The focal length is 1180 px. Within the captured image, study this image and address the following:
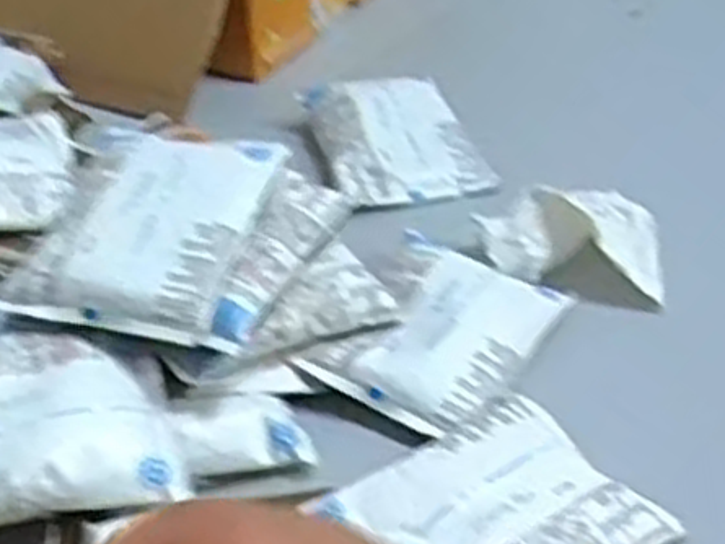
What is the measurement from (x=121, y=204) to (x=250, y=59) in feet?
1.063

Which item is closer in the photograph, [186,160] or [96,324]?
[96,324]

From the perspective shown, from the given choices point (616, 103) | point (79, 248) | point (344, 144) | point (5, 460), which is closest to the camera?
point (5, 460)

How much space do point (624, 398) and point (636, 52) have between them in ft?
2.061

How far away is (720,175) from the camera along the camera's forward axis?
5.005ft

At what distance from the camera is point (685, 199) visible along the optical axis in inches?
62.29

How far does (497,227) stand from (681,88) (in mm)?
867

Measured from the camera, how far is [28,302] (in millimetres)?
507

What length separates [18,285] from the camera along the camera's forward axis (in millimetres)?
511

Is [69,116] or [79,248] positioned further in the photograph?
[69,116]

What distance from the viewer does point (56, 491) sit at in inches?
18.22

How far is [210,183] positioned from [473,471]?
179 mm

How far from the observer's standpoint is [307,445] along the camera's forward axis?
0.527 meters

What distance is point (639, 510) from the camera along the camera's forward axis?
489 millimetres

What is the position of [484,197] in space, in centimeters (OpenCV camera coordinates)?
(7.3, -4.4, 70.5)

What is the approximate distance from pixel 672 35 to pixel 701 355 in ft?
1.881

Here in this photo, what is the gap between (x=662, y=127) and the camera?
4.934ft

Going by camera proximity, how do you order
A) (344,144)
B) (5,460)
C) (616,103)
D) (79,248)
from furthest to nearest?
1. (616,103)
2. (344,144)
3. (79,248)
4. (5,460)

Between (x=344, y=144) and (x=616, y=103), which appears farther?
(x=616, y=103)

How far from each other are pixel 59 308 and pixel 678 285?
1313 millimetres

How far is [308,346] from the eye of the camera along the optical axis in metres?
0.563

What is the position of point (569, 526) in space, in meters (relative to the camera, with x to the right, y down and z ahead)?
(0.083, 0.102, 0.476)

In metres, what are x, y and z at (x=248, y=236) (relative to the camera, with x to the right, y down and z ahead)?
(-0.052, -0.016, 0.538)
